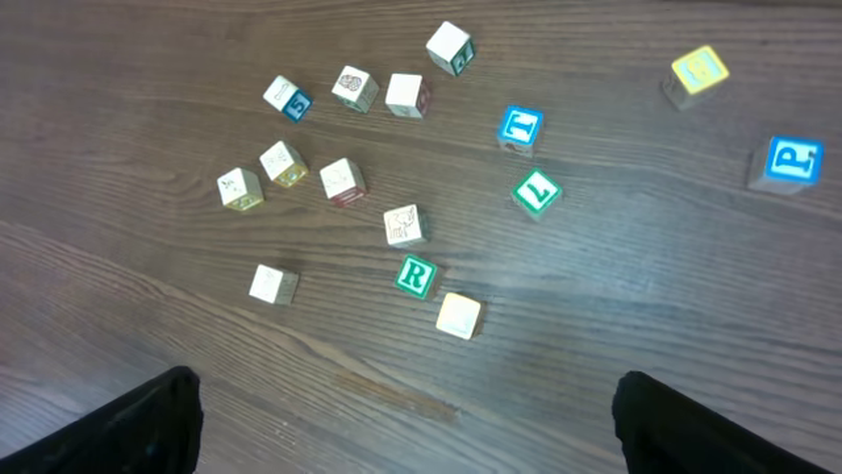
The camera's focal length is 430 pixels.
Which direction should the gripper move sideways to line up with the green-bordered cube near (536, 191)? right
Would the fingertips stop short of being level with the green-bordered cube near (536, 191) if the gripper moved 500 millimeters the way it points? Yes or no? no
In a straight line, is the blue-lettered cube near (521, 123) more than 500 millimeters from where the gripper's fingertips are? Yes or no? no
